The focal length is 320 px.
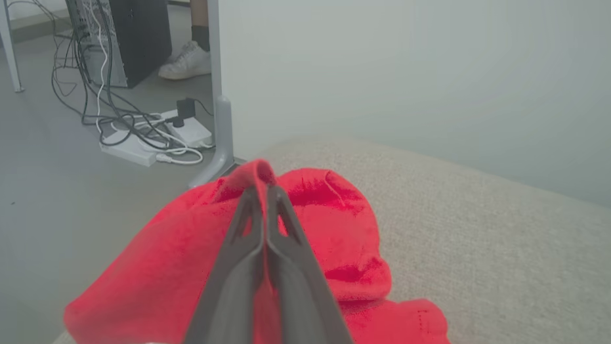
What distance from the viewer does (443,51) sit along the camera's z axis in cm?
55.6

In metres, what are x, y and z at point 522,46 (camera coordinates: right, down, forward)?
(0.327, -0.190, 0.513)

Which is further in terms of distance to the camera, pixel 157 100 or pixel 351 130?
pixel 157 100

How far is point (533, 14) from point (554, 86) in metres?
0.117

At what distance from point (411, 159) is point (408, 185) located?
55 mm

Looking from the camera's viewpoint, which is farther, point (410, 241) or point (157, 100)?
point (157, 100)

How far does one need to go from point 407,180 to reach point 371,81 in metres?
0.340

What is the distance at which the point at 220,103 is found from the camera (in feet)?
2.539

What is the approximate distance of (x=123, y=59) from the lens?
47.67 inches

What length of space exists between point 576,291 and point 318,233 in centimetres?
18.4

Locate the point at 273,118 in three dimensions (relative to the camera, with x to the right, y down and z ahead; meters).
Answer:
(-0.074, -0.125, 0.750)

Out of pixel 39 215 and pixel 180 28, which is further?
pixel 180 28

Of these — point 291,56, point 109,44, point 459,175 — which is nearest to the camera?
point 459,175

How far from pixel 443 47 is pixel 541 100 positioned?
0.566 ft

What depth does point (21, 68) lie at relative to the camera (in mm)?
1442

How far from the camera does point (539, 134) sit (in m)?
0.568

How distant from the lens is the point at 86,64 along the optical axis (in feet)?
3.968

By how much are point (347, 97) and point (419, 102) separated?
13.3cm

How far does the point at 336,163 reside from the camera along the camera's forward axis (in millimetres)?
351

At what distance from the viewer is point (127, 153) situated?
0.953m

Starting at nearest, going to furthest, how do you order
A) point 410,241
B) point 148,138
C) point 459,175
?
point 410,241
point 459,175
point 148,138

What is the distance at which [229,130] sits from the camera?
81.5 cm

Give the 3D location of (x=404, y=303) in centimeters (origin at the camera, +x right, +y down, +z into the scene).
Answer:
(5.5, 7.4, 18.7)
